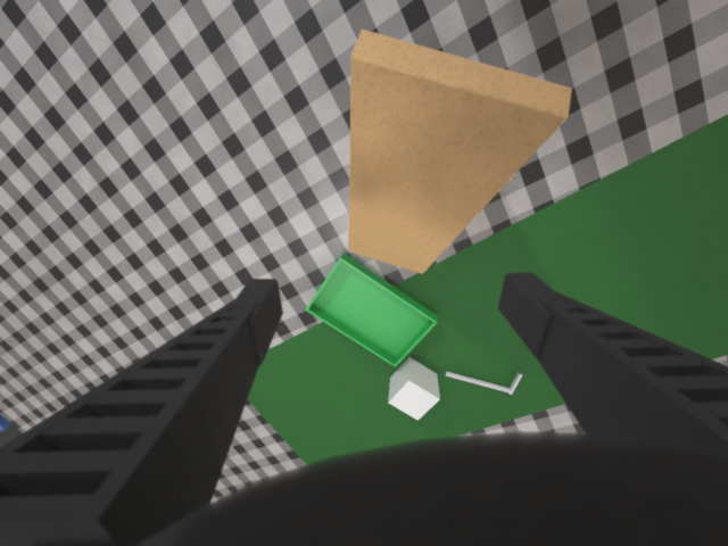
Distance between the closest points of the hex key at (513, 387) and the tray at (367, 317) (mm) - 55 mm
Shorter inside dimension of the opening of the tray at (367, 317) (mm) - 69 mm
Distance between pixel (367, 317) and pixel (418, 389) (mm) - 91 mm
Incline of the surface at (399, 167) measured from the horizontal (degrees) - 51 deg
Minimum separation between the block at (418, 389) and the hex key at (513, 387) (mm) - 9 mm
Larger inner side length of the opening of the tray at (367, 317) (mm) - 114 mm
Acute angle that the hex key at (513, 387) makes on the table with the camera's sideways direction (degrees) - 12 deg
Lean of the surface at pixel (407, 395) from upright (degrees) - 90 deg
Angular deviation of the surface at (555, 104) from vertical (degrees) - 51 deg
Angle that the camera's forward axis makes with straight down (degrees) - 24 deg
